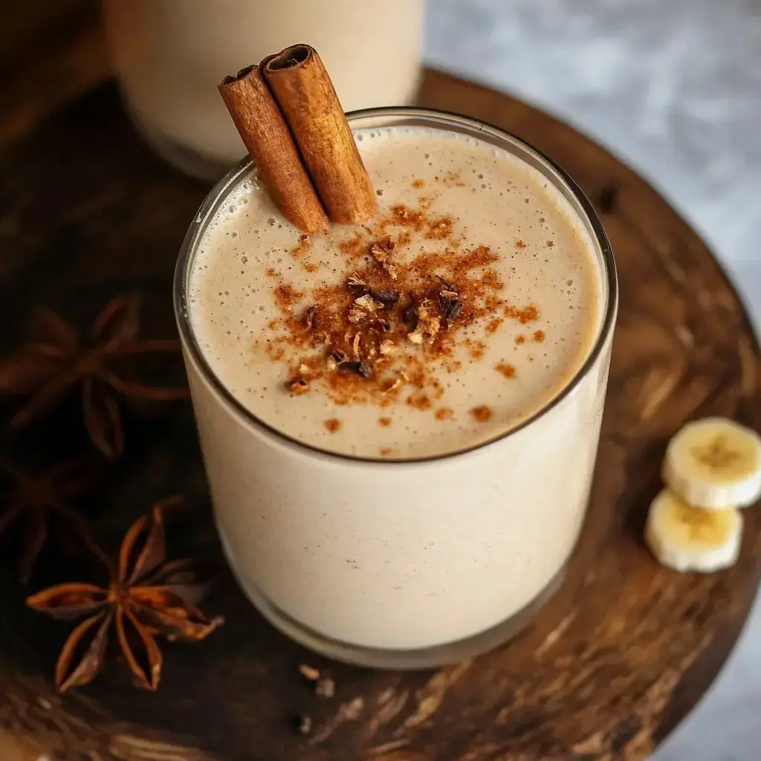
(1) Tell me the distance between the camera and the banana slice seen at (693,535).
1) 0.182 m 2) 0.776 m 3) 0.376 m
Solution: 3
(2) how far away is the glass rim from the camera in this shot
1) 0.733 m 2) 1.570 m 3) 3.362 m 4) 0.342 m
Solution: 4
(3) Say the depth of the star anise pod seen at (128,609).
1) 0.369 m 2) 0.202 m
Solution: 1
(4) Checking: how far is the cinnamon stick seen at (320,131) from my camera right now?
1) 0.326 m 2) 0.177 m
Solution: 1
